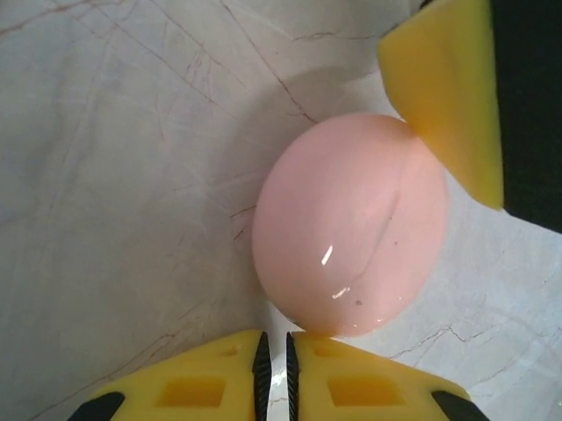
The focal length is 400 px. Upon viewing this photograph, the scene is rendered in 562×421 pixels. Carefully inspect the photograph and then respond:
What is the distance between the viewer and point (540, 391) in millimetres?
216

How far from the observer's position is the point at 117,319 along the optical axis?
0.237 feet

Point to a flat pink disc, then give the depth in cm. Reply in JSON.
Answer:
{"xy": [350, 224], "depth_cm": 7.4}

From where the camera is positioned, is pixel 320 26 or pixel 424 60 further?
pixel 320 26

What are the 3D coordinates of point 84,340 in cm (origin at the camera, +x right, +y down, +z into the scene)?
(-3.5, 2.3, 6.9)

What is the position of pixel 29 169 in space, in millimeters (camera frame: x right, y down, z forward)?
(-38, -6, 59)

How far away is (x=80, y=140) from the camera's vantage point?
6.3cm

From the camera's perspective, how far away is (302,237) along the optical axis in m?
0.072

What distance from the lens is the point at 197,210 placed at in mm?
77

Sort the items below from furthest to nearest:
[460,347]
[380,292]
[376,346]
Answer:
[460,347]
[376,346]
[380,292]

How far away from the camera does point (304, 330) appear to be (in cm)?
8.5

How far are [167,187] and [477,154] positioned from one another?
53 millimetres

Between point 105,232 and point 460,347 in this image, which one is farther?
point 460,347

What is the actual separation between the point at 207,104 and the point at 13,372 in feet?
0.184

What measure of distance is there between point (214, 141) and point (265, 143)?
12 millimetres

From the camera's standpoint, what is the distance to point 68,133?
0.201 feet

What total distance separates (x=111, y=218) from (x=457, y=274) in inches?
4.63

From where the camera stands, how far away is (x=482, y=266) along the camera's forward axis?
15.0cm
